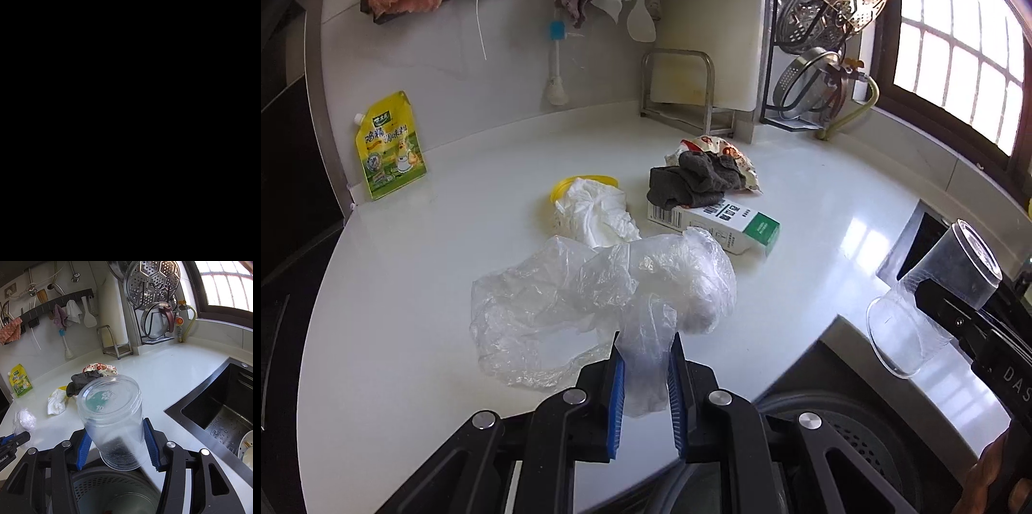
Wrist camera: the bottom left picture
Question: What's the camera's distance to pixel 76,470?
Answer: ~56 millimeters.

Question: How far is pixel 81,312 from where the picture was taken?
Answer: ~508 millimeters.

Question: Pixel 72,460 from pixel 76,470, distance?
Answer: ~7 millimeters.

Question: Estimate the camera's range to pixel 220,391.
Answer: ~298 millimeters.

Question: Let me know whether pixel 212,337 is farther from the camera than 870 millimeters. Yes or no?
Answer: No.

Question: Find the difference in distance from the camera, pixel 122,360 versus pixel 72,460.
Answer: ~466 millimeters.

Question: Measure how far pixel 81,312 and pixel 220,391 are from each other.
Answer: ~702 millimeters.

